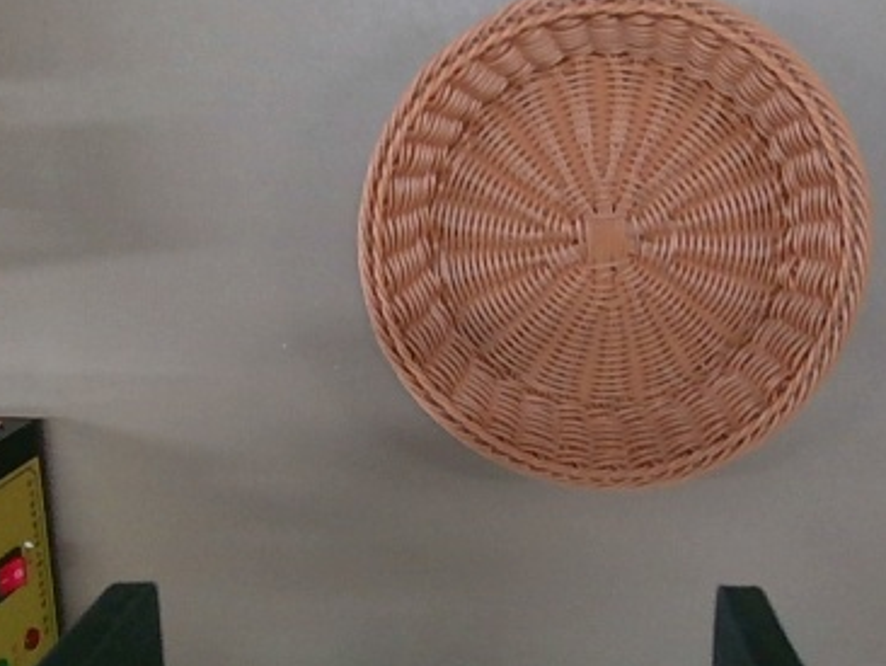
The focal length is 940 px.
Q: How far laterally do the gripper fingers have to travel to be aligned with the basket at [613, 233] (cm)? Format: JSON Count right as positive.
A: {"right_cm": 7.5}
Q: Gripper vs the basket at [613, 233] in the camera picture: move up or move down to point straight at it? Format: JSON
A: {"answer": "up"}
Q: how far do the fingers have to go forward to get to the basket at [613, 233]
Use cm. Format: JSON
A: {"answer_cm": 42.7}
